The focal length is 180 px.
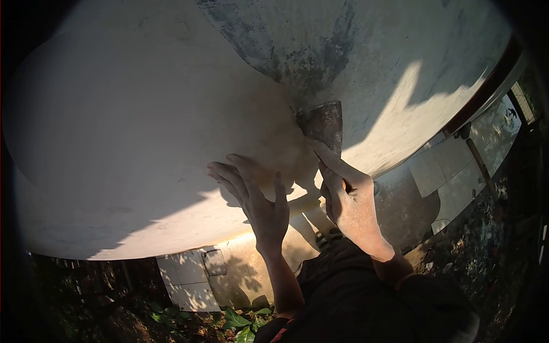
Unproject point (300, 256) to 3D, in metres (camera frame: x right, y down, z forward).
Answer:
(0.149, 0.733, 1.459)

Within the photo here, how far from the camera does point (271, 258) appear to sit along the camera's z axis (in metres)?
0.28

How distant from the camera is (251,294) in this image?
1.50m

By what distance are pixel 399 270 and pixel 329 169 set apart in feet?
0.94

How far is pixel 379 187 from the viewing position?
139.0cm

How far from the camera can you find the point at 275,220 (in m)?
0.27

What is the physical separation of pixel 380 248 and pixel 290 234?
4.562 ft

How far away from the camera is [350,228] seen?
0.19 m

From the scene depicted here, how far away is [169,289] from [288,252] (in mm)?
1890

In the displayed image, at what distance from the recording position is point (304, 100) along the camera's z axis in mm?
174

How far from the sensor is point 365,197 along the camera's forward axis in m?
0.19

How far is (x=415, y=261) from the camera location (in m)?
1.48

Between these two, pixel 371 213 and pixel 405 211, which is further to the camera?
pixel 405 211

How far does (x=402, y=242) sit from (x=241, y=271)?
1600mm

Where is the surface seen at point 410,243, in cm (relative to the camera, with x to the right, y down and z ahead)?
(115.4, 62.8, 121.4)

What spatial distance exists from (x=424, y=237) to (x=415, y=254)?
565 millimetres

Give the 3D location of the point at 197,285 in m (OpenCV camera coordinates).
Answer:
(-1.030, 1.302, 1.595)

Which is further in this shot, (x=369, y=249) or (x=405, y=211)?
(x=405, y=211)

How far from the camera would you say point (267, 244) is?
0.894ft

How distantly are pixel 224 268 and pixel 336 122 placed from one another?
1912 millimetres
